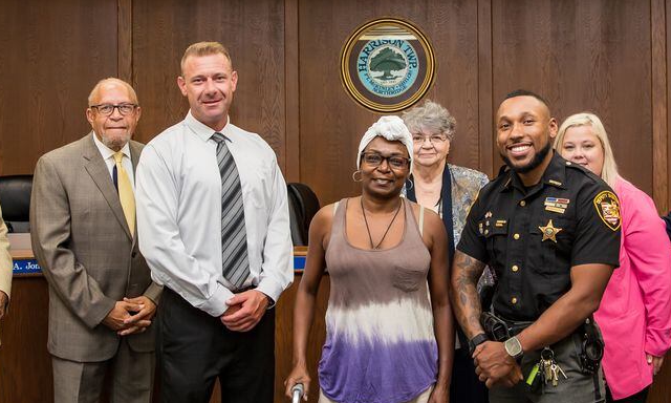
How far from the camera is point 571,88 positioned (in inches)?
226

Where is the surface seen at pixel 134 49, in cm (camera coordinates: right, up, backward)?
(-134, 101, -595)

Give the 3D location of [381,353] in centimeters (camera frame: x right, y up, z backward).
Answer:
(14, -46, -266)

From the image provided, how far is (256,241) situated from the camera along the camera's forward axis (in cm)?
299

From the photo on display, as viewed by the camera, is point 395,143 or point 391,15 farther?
point 391,15

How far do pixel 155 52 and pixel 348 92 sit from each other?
4.33 feet

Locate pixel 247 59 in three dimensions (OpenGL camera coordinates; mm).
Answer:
(-589, 955, -5979)

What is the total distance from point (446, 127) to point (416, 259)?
87 centimetres

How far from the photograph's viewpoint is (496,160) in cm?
584

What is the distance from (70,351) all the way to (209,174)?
969 millimetres

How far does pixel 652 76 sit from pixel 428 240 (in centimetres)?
342

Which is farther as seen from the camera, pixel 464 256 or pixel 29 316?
pixel 29 316

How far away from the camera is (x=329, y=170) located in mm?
5971

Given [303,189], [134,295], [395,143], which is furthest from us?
[303,189]

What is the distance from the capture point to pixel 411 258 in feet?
8.81

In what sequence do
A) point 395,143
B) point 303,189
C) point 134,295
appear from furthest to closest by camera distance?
point 303,189, point 134,295, point 395,143

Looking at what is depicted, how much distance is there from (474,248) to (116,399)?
162cm

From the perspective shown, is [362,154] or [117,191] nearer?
[362,154]

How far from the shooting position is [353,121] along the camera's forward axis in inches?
235

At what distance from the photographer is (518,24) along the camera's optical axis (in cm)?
582

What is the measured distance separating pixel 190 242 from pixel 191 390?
0.49 meters

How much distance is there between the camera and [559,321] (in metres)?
2.42

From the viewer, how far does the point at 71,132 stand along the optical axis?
590cm
